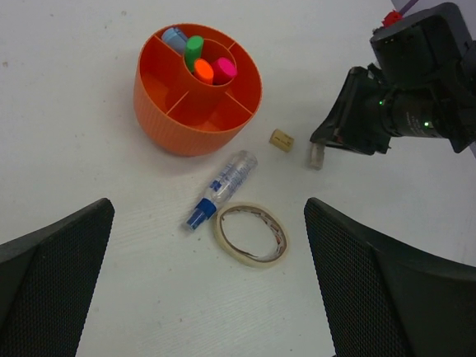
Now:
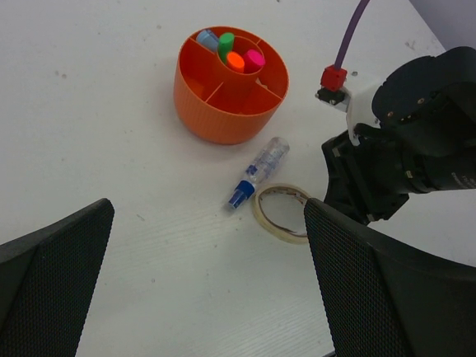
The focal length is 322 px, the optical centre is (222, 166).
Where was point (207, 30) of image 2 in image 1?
[175, 28]
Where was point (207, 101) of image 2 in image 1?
[168, 114]
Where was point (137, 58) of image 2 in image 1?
[96, 49]
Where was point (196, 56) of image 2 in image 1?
[161, 56]
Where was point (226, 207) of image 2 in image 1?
[184, 226]
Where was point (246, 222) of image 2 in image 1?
[205, 243]
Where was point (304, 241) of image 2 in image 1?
[264, 266]
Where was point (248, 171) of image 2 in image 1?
[211, 187]
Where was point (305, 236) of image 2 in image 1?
[265, 260]
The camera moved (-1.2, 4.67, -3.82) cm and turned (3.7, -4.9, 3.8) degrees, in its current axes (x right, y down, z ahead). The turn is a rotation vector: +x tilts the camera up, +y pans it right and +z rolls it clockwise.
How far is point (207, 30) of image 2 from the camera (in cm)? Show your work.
Match in image 1: (175, 28)
Lens distortion: small
Corrected for the turn = (175, 28) rotated by (-3.7, 4.9, -3.8) degrees = (196, 56)
Disparity in y = 56 - 30 = 26 px
Pixels from centre = 56 - 166 = -110 px
Depth = (focal length * move down - pixels from centre * move ahead) / disparity = (322 * 4.67 - (-110) * (-3.82)) / 26 = (1503.74 - 420.2) / 26 = 1083.54 / 26 = 41.7 cm
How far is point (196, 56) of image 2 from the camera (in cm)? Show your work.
Match in image 1: (161, 56)
Lens distortion: small
Corrected for the turn = (161, 56) rotated by (-3.7, 4.9, -3.8) degrees = (184, 83)
Disparity in y = 83 - 56 = 27 px
Pixels from centre = 83 - 166 = -83 px
Depth = (focal length * move down - pixels from centre * move ahead) / disparity = (322 * 4.67 - (-83) * (-3.82)) / 27 = (1503.74 - 317.06) / 27 = 1186.68 / 27 = 44.0 cm
